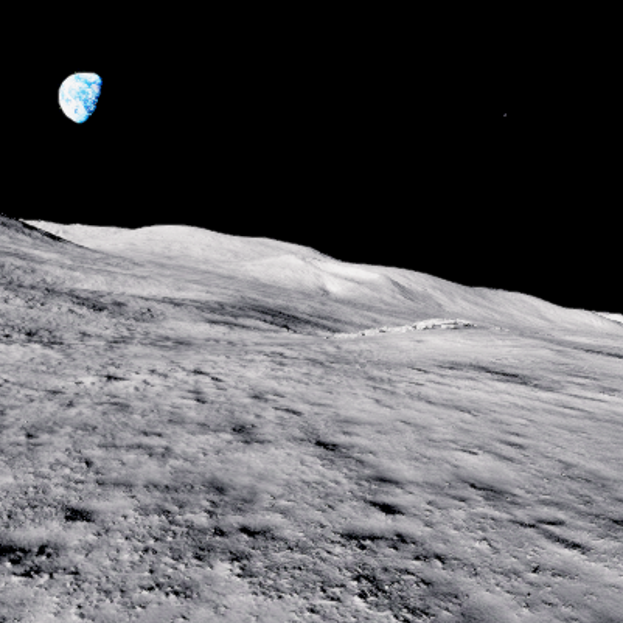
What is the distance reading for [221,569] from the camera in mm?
5368

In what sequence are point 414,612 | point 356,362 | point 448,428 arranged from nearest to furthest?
point 414,612
point 448,428
point 356,362

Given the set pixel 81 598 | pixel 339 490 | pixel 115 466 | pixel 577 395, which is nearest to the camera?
pixel 81 598

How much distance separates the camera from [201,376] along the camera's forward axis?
1932 cm

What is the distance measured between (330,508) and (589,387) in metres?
16.3

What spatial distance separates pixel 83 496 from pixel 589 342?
45.4 meters

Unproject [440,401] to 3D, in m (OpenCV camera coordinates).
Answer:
(4.13, 2.91, 15.18)

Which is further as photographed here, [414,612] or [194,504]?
[194,504]

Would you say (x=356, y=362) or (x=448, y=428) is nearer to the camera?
(x=448, y=428)

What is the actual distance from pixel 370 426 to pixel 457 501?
4.62 metres

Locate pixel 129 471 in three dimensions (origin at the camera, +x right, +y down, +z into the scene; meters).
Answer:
(-2.93, 2.69, 8.50)

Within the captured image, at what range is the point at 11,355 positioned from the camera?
84.8 ft

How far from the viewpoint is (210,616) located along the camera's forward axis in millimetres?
4545

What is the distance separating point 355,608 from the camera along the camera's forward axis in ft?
15.2

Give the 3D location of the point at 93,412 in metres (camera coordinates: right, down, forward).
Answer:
(-5.33, 2.61, 13.10)

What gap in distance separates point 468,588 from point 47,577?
170 inches

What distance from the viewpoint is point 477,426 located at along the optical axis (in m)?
12.1

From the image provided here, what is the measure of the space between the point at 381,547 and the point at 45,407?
10.9 m

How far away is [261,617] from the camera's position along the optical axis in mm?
4510

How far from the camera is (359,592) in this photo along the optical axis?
489 centimetres

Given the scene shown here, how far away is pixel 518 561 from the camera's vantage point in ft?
18.0

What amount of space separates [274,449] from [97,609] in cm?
534

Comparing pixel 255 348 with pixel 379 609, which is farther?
pixel 255 348
